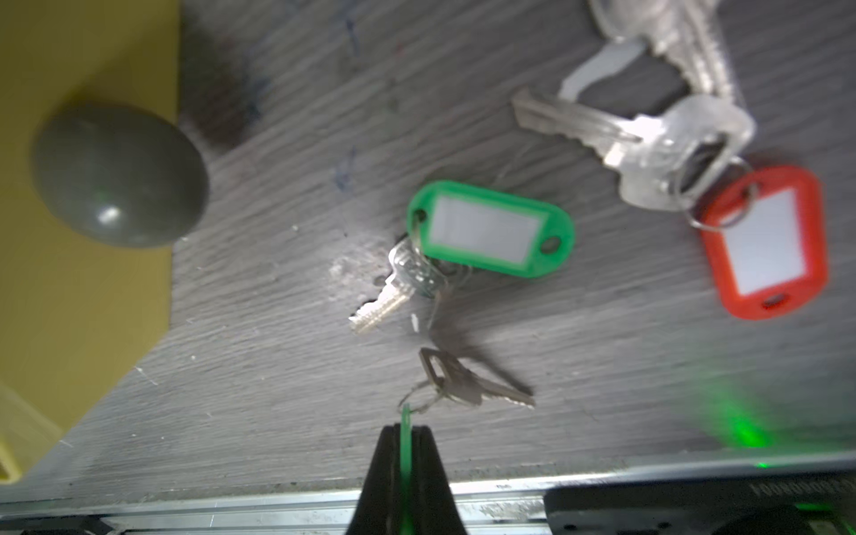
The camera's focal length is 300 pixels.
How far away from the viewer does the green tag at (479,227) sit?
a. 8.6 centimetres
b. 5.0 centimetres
a. 8.6 centimetres
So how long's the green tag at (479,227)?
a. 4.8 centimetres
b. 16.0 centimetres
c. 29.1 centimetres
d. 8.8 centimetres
a. 4.8 centimetres
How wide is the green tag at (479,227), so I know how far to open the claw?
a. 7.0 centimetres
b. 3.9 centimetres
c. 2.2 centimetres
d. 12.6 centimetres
c. 2.2 centimetres
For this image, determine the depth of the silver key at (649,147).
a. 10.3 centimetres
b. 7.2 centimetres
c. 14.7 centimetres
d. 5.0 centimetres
b. 7.2 centimetres
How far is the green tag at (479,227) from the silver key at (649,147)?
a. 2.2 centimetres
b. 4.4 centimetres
b. 4.4 centimetres
